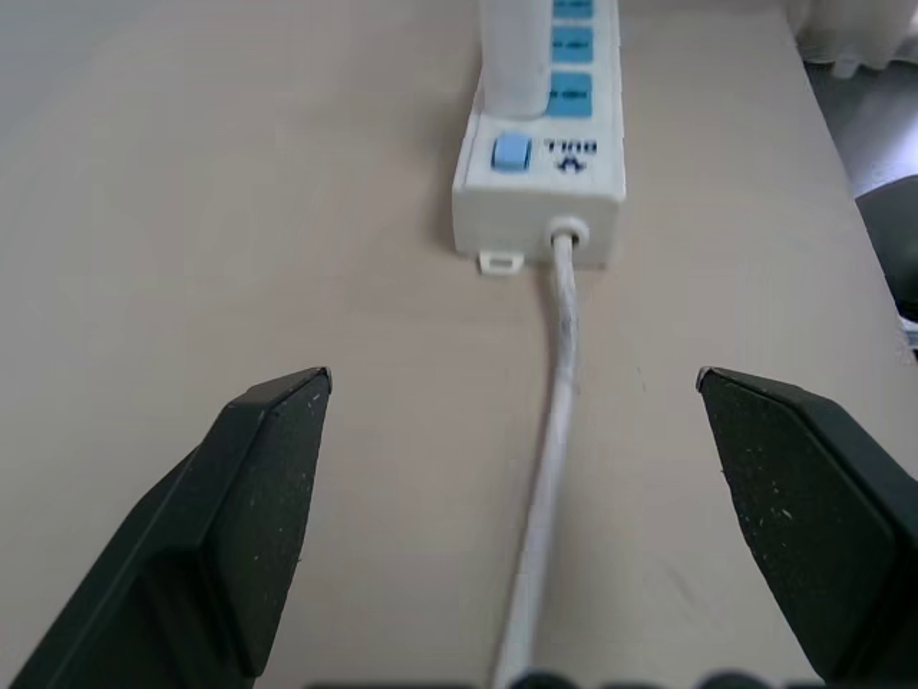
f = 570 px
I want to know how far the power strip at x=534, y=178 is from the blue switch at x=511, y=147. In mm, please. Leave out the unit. 15
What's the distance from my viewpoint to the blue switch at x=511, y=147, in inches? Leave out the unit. 7.5
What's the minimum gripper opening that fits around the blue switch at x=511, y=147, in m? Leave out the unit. 0.012
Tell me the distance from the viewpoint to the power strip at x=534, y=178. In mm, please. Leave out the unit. 186
